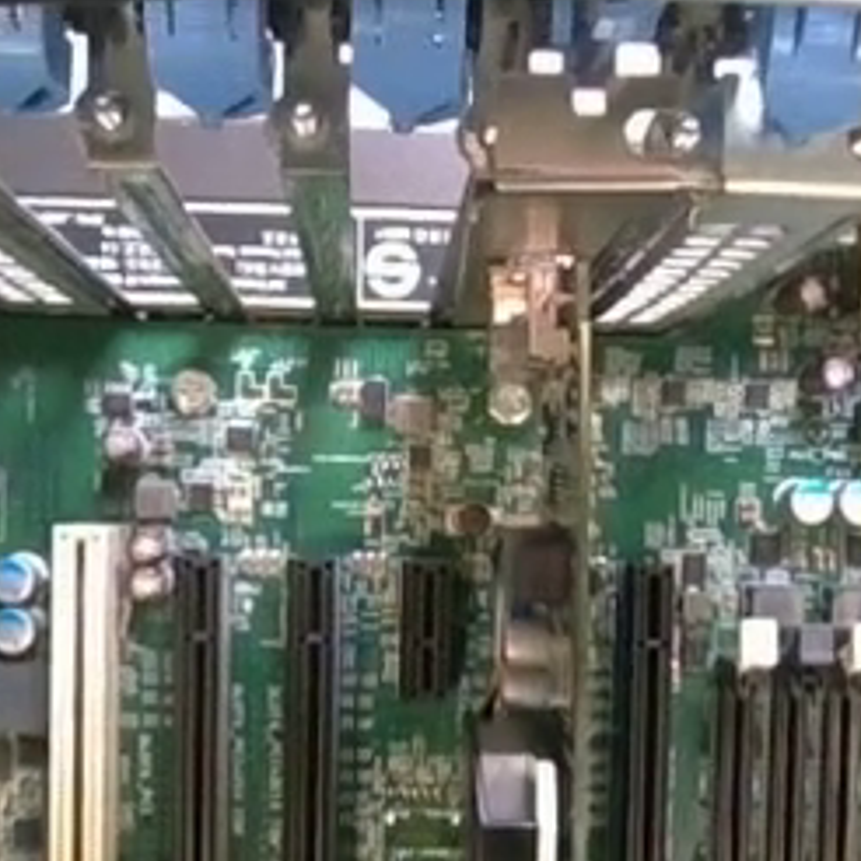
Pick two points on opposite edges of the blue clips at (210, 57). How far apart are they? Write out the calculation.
Real size ≈ 1.1 cm
Endpoints: (151, 63), (270, 52)
Size in pixels = sqrt((270 - 151)^2 + (63 - 52)^2) = 120 px
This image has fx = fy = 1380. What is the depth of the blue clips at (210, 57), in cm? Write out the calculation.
Distance from the camera = focal length * real size / size in pixels = 1380 * 1.1 / 120 = 12.7 cm
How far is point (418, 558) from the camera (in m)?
0.255
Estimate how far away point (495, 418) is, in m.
0.257
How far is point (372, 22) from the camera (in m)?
0.131
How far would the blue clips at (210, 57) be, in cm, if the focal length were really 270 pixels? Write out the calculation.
Distance from the camera = focal length * real size / size in pixels = 270 * 1.1 / 120 = 2.5 cm
